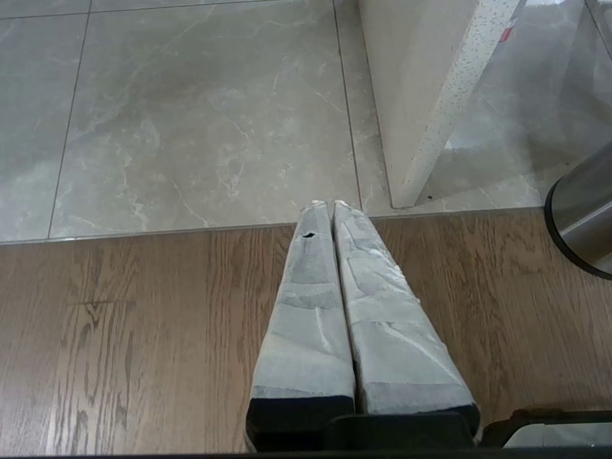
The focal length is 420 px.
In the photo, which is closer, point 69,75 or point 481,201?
point 481,201

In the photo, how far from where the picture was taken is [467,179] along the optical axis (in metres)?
0.844

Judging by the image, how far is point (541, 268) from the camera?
30.41 inches

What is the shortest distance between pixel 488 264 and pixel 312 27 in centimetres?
67.3

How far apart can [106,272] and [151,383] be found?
22.2cm

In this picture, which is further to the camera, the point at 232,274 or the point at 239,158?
the point at 239,158

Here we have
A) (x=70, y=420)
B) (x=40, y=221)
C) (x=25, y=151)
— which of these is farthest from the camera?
(x=25, y=151)

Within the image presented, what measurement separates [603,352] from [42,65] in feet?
4.209

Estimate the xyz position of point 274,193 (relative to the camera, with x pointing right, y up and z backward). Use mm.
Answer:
(-63, 70, -830)

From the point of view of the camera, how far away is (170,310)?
731 millimetres

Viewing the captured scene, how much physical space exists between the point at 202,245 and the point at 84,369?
0.941 ft

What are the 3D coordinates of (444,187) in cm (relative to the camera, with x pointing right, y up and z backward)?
(27.0, 8.2, -83.6)

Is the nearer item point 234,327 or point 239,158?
point 234,327

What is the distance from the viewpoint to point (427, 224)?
2.642 feet

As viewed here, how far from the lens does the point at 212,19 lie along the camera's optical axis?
1020 mm

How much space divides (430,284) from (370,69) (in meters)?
0.493

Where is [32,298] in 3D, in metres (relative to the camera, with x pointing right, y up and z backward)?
(-0.494, -0.124, -0.738)

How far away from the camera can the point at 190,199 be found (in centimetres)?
82.1

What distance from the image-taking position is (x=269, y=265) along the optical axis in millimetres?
770

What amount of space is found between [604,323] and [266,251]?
0.602 m

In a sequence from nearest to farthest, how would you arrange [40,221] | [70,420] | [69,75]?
[70,420]
[40,221]
[69,75]

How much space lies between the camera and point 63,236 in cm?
78.4

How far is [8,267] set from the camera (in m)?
0.761
